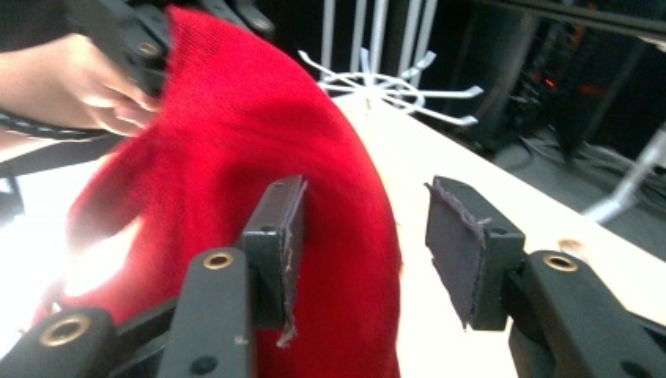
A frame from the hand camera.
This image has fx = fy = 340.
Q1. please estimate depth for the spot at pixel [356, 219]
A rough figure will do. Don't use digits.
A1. Eleven centimetres

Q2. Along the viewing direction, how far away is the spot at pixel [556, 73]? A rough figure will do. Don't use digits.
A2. One hundred eighty centimetres

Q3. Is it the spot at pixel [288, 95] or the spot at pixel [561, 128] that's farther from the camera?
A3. The spot at pixel [561, 128]

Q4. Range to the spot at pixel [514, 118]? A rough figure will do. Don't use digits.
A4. One hundred eighty centimetres

